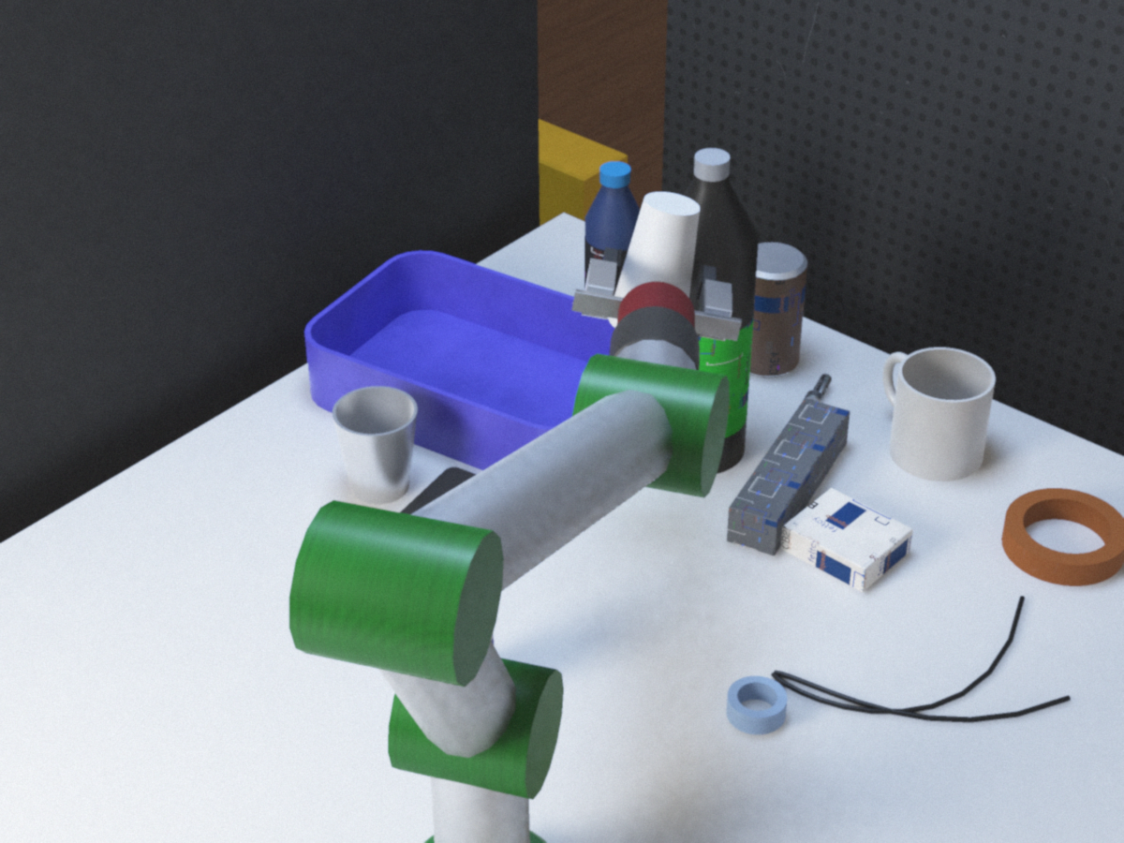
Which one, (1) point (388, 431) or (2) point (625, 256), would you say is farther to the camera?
(2) point (625, 256)

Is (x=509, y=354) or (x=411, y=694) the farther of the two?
(x=509, y=354)

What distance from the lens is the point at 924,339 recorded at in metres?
2.20

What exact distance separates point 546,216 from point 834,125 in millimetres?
1050

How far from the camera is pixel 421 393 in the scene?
5.969ft

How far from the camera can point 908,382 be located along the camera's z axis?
1.84m

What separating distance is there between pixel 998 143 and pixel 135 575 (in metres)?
0.97

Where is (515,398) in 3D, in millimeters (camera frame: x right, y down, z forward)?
(-45, -22, 1916)

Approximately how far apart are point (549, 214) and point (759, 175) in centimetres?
92.0

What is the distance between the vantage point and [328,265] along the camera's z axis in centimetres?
201.0

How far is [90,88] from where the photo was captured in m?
1.68

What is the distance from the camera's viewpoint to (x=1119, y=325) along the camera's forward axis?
2017 millimetres

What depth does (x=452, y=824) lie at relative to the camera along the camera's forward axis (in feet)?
4.33

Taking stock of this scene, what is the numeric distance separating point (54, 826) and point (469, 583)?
23.10 inches

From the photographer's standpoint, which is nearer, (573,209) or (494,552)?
(494,552)

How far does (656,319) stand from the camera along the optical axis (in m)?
1.45

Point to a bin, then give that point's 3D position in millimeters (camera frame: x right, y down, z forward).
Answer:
(457,352), at (-106, -70, 1981)

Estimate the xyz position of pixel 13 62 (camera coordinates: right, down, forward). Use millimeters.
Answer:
(-451, -295, 1610)
